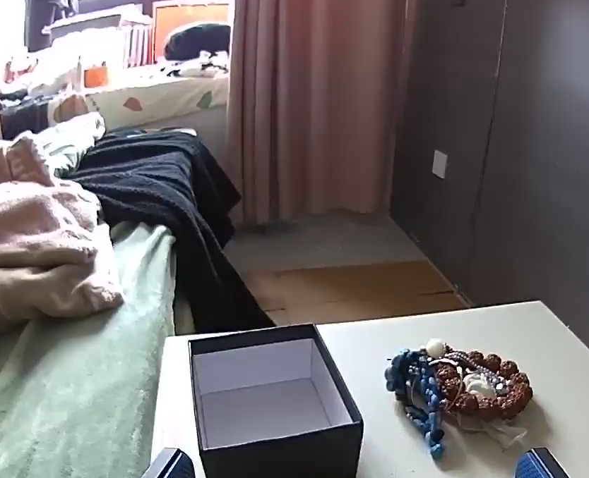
When you look at this photo, can you tell me which of the two, the dark box at (275, 412) or the point at (333, 64), is positioned farther away from the camera that took it? The point at (333, 64).
From this vantage point, how far off is the point at (28, 357)? Round it. 38 centimetres.
how far apart the point at (501, 103) and the dark box at (275, 412)
Round it. 105 centimetres.
hey which is further back, the point at (18, 392) or the point at (501, 103) The point at (501, 103).
I'm trying to figure out if the point at (458, 236) or the point at (174, 52) is closer to the camera. Which? The point at (458, 236).
